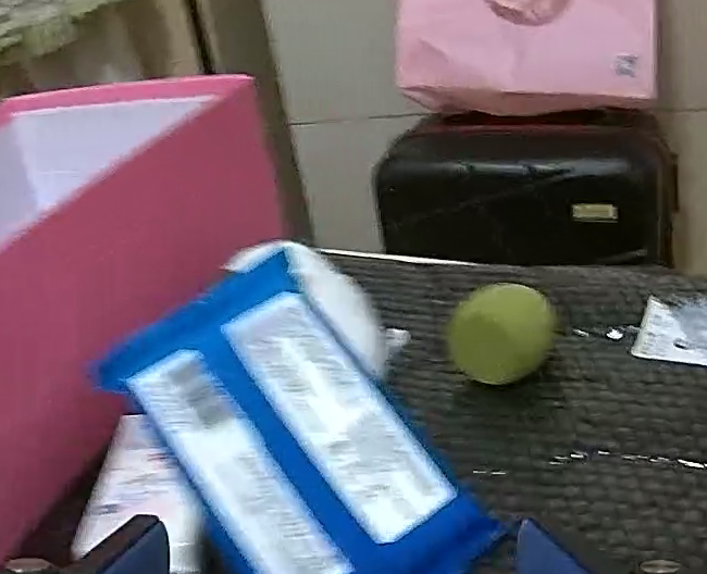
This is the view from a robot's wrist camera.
How much distance separates the camera from the point at 348,222, in cm? No need to be exact. Number only. 128
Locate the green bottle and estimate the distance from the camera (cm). No green bottle in this image.
From this vantage point, how far off is the flat blue plastic wipes pack at 293,454, in cm? No need to be exact. Number only. 26
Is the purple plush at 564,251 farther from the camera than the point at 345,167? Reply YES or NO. Not in this picture.
